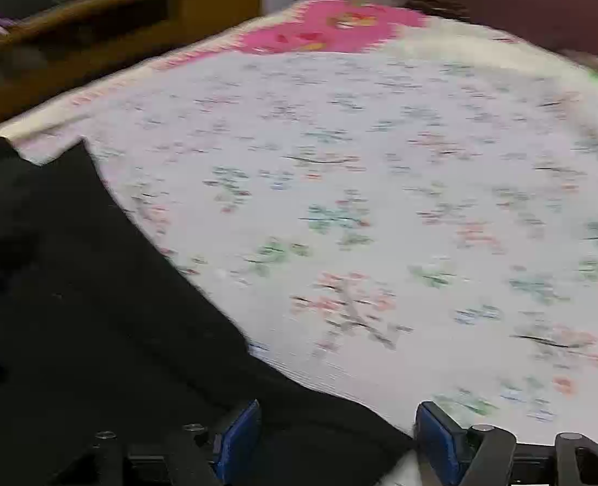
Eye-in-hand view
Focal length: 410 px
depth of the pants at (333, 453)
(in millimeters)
Estimated at 110 mm.
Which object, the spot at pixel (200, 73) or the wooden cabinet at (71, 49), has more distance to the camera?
I'd go with the wooden cabinet at (71, 49).
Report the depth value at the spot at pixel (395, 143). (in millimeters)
About 330 mm from the camera.
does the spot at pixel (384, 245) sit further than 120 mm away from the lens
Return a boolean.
true
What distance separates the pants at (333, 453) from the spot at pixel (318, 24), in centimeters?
I get 86.6 cm.
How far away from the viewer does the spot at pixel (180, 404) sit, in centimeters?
It's roughly 12.6 cm from the lens.
